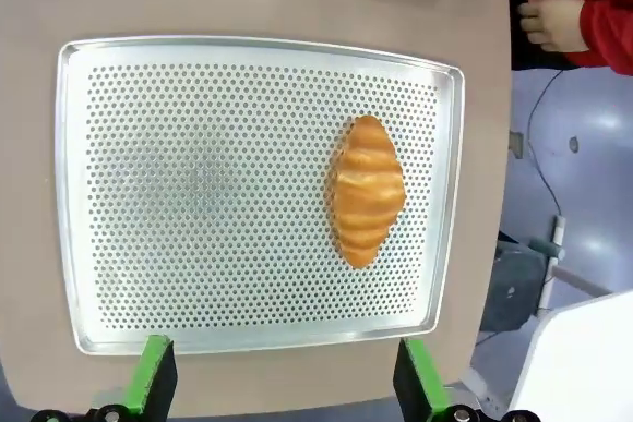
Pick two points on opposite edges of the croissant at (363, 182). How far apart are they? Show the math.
Physical span ≈ 13.1 cm
Edge pixels: (354, 121), (375, 257)
Span in the image = √((375 - 354)² + (257 - 121)²) = 138 px
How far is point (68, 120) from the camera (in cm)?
31.8
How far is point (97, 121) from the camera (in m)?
0.328
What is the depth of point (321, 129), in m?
0.370
